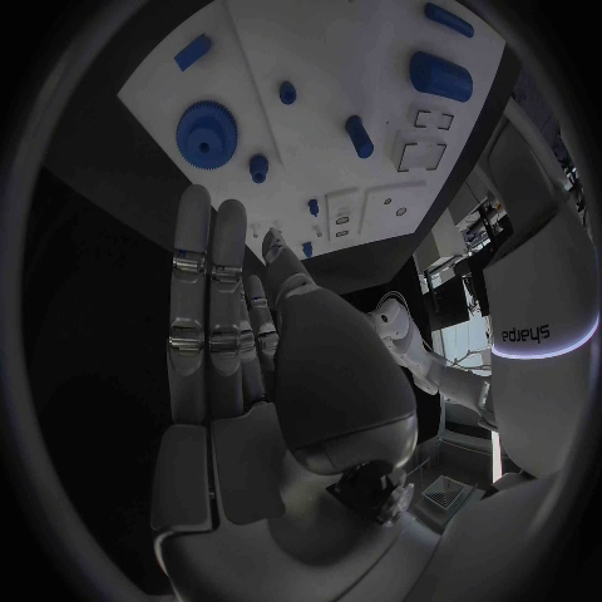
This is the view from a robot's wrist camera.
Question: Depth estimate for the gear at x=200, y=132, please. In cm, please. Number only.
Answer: 10.3

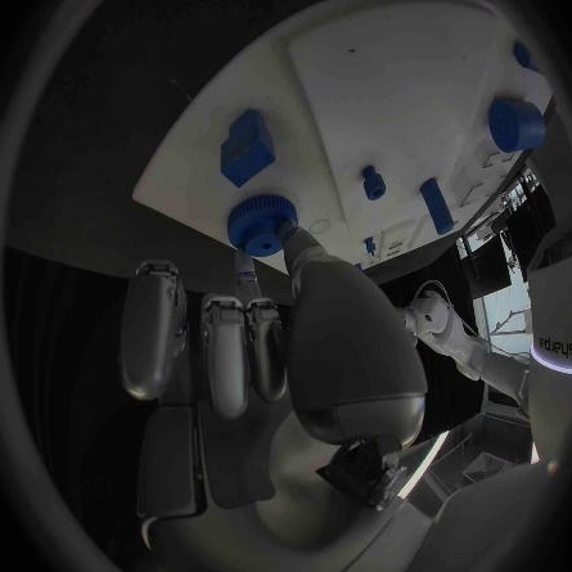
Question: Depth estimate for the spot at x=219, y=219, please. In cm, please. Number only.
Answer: 13.0

